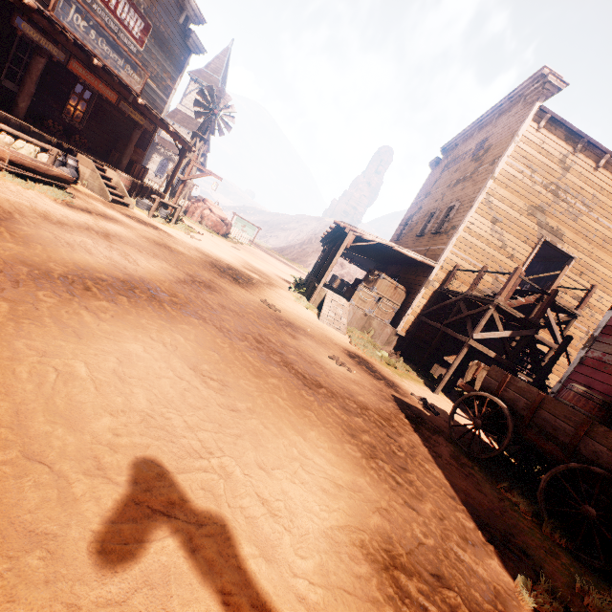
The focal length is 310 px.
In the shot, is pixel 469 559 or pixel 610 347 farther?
pixel 610 347

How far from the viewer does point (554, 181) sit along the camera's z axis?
12.3 metres

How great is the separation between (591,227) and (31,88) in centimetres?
2006

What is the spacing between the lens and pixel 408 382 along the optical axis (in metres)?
9.07

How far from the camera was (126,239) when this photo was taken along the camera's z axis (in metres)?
7.00

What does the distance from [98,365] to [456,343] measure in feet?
44.5

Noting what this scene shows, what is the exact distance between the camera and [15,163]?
21.2ft

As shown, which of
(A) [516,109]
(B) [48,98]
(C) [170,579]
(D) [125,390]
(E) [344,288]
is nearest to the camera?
(C) [170,579]

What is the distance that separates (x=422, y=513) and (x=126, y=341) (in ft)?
11.1

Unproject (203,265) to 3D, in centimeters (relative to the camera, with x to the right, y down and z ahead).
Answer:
(-302, -119, 898)

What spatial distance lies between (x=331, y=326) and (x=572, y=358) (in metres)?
11.2

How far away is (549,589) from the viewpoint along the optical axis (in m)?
2.83

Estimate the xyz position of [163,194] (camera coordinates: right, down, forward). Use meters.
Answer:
(-7.15, -5.61, 15.41)

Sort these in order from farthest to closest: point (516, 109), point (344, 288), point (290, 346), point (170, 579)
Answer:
point (344, 288)
point (516, 109)
point (290, 346)
point (170, 579)

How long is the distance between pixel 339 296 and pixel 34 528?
41.0ft

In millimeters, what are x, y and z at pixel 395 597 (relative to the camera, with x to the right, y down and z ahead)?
(572, 1864, 1959)

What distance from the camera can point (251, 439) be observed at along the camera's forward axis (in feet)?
8.82

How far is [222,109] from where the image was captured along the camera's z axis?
19844mm

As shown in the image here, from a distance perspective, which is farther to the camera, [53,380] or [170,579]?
[53,380]

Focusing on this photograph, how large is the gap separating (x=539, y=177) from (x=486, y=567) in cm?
1439

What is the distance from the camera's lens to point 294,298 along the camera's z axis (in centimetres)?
1275

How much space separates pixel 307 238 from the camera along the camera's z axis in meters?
65.9

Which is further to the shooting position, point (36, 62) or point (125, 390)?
point (36, 62)
